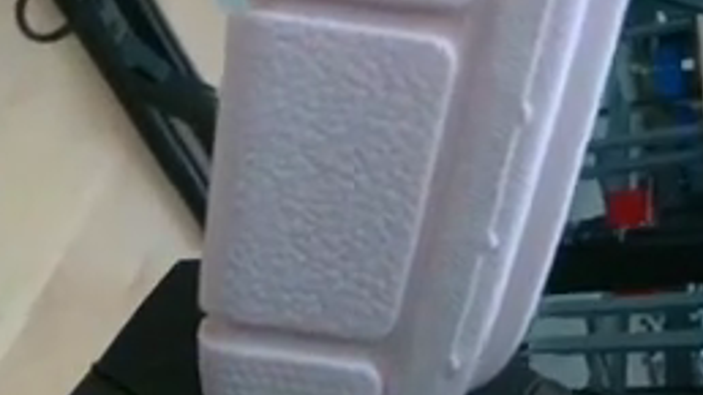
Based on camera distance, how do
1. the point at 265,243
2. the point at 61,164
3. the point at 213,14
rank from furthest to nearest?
the point at 213,14, the point at 61,164, the point at 265,243

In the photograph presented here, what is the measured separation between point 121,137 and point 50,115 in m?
0.07

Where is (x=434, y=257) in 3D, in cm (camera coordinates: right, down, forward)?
(0.7, 0.5, 7.6)

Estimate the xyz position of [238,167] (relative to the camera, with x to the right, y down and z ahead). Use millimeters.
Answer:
(-10, -2, 73)

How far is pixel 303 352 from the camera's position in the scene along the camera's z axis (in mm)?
76

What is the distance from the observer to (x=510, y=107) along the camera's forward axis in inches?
2.84

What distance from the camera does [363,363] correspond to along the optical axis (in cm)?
7.6

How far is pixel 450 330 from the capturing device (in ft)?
0.25

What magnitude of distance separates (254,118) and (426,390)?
0.086ft

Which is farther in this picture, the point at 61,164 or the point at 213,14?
the point at 213,14

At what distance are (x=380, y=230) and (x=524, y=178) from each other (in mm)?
12

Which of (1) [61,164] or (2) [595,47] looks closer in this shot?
(2) [595,47]

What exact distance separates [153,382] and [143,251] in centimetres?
56.7

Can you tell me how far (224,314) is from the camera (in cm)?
7.5

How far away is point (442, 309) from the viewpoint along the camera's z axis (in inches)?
3.01

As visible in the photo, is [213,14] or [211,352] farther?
[213,14]

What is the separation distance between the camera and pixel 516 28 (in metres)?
0.07

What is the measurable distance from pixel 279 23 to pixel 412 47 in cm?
1.1

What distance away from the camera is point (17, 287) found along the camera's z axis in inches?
19.86

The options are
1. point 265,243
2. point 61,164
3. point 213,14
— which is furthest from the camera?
point 213,14

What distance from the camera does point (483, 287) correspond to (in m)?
0.08

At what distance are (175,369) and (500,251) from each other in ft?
0.10

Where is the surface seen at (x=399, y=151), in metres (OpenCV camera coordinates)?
(0.004, -0.004, 0.073)
